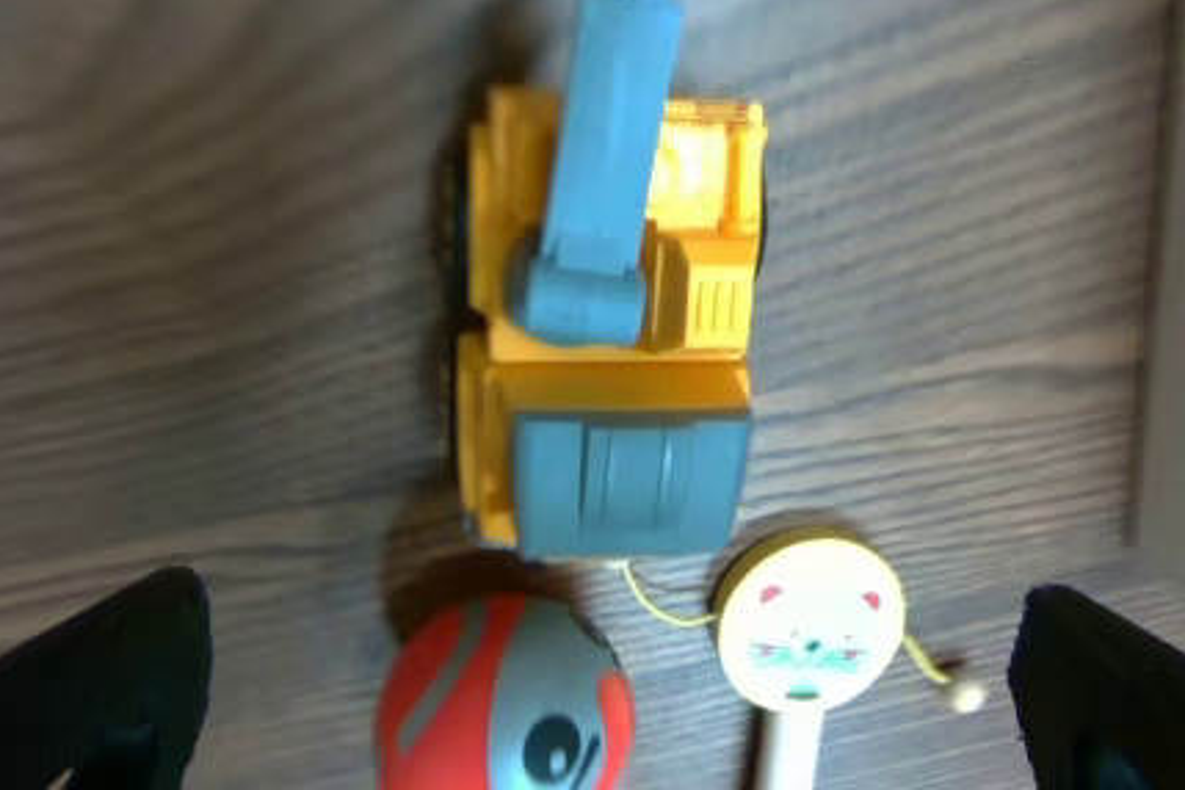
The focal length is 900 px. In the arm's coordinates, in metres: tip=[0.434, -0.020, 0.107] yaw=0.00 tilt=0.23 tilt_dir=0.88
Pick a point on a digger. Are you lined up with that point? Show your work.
Digger: at (611, 388)
Going straight down, the gripper lands at: (565, 420)
Offset right in the picture ~ 0.008 m
Offset up in the picture ~ 0.002 m
Picture right, in the arm's axes = (cos(yaw), sin(yaw)) = (cos(0.00), sin(0.00)) = (1.000, 0.000)
Picture up, in the arm's axes = (-sin(yaw), cos(yaw)) = (0.000, 1.000)
Move = offset right * picture right + offset up * picture up = 0.008 * (1.000, 0.000) + 0.002 * (0.000, 1.000) = (0.008, 0.002) m
New position = tip + move = (0.434, -0.020) + (0.008, 0.002) = (0.442, -0.018) m
Distance to move = sqrt(0.008**2 + 0.002**2) = 0.008 m
Lined up (within 0.02 m)? 0.008 < 0.02, so yes
